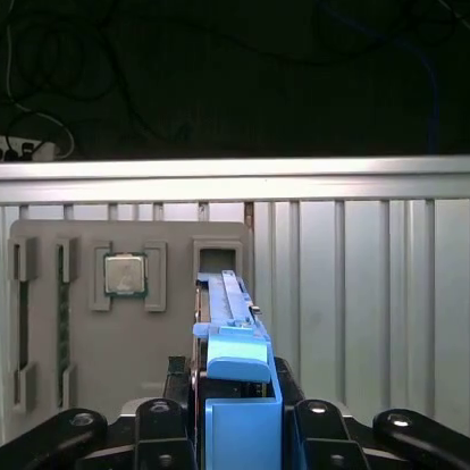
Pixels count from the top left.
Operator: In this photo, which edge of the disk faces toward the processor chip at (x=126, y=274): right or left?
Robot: left
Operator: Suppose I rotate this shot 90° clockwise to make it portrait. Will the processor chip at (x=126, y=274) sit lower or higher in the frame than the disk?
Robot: higher
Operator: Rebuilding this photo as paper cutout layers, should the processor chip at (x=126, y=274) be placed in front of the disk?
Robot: no
